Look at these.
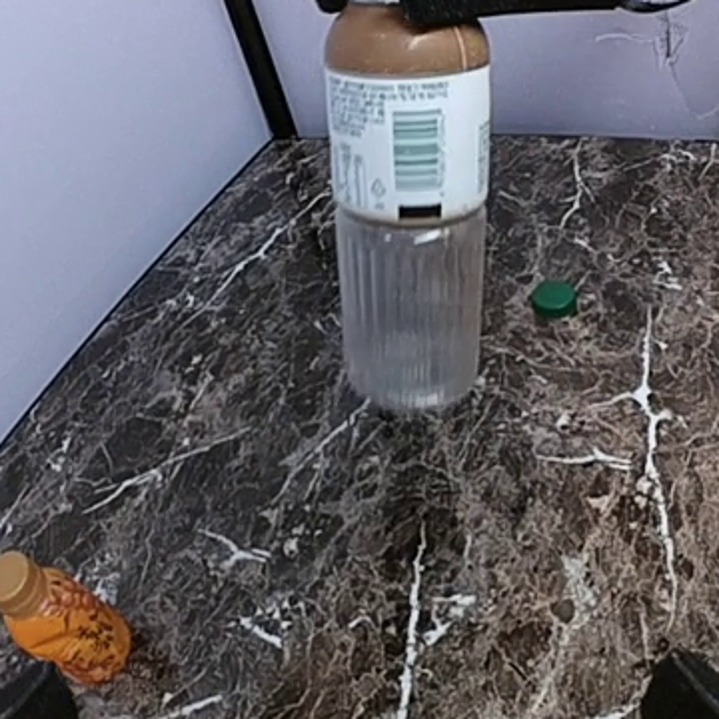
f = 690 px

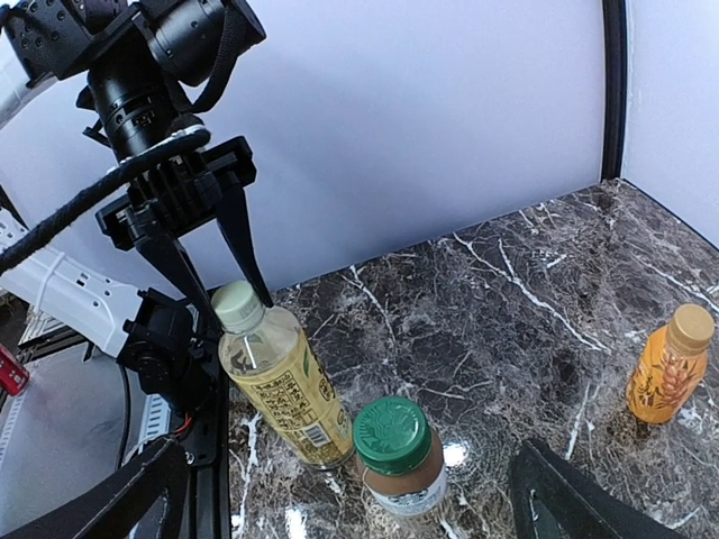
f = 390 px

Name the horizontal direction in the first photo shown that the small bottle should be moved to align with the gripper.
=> Right
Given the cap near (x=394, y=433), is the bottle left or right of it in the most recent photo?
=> Left
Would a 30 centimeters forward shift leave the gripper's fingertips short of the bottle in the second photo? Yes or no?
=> No
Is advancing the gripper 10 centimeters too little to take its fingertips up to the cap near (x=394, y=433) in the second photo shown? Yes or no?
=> No
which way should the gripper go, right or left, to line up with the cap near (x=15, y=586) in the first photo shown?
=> Left
